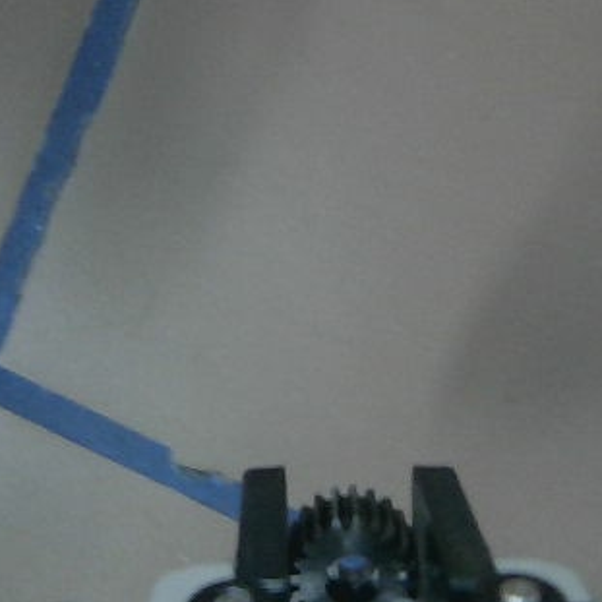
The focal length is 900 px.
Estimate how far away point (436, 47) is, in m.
0.206
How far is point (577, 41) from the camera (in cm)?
20.2
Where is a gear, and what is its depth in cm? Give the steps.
Location: (353, 558)
Endpoints: (293, 560), (413, 560)
Span in pixels = 413 - 293 = 120 px
Physical span ~ 1.8 cm
Distance = focal length * physical span / span in pixels = 900 * 1.8 / 120 = 13.5 cm
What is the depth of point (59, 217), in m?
0.223
